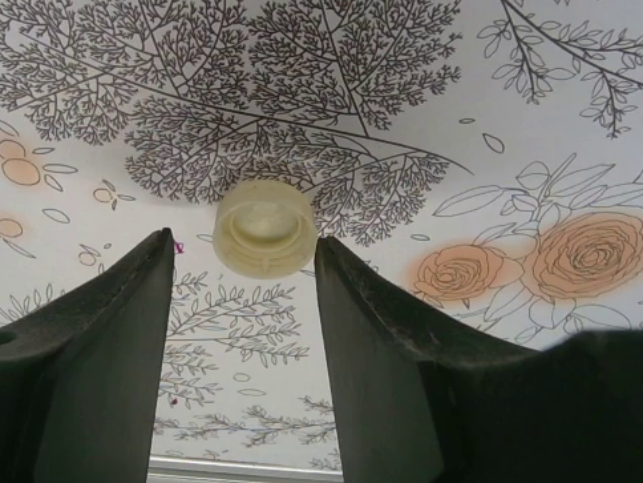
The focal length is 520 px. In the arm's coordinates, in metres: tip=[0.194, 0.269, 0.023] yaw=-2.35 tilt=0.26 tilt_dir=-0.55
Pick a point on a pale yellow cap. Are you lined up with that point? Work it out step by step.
Pale yellow cap: pixel (263, 226)
Going straight down, the gripper lands at: (244, 237)
Gap right in the picture ≈ 0.005 m
Gap up in the picture ≈ 0.002 m
Picture right, in the arm's axes = (cos(yaw), sin(yaw)) = (cos(-2.35), sin(-2.35)) = (-0.703, -0.711)
Picture up, in the arm's axes = (-sin(yaw), cos(yaw)) = (0.711, -0.703)
Move = gap right × picture right + gap up × picture up = 0.005 × (-0.703, -0.711) + 0.002 × (0.711, -0.703) = (-0.002, -0.005) m
Target = tip + move = (0.194, 0.269) + (-0.002, -0.005) = (0.192, 0.264) m
Distance to move = √((-0.002)² + (-0.005)²) = 0.005 m
Lined up (within 0.02 m)? 0.005 < 0.02, so yes
